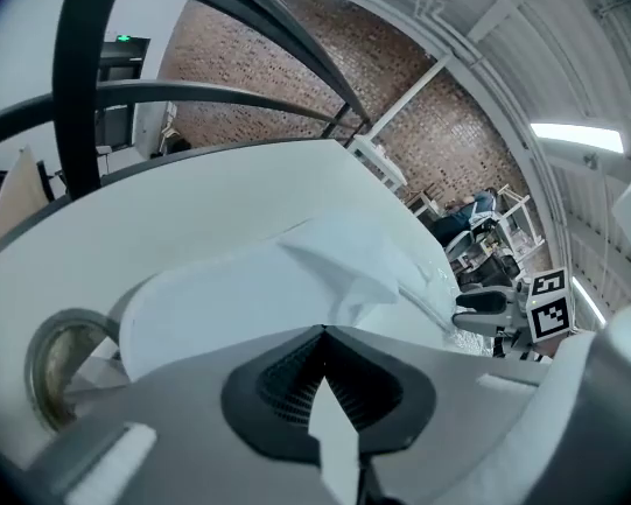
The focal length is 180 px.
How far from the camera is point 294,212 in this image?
18.9cm

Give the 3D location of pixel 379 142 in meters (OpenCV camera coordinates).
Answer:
(0.954, -1.636, 2.249)

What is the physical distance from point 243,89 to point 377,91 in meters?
2.327

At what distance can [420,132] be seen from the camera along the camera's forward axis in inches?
76.70

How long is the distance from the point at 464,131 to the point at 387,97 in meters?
1.212

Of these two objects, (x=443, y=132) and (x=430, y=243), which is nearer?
(x=430, y=243)

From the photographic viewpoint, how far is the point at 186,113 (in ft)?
9.172

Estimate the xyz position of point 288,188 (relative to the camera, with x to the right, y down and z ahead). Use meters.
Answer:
(-0.034, -0.079, 0.208)

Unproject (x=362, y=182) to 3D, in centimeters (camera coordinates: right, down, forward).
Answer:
(12.0, -18.0, 42.2)

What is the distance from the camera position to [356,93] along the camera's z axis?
195.1 centimetres

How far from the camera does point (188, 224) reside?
0.108m

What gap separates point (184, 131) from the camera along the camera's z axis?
3.062m

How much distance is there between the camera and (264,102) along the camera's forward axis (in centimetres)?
40.4

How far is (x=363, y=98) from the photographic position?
6.432ft

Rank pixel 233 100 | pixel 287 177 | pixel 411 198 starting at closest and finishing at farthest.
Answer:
1. pixel 287 177
2. pixel 233 100
3. pixel 411 198

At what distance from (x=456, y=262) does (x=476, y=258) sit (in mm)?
432

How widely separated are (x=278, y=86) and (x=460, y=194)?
11.227ft

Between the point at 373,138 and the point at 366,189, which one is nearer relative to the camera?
the point at 366,189

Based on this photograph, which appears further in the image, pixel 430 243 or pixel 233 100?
pixel 430 243

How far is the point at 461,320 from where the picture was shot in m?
0.238

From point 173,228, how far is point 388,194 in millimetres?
576

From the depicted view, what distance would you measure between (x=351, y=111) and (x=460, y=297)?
2.889 m

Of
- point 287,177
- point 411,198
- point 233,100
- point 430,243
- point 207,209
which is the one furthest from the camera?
point 411,198
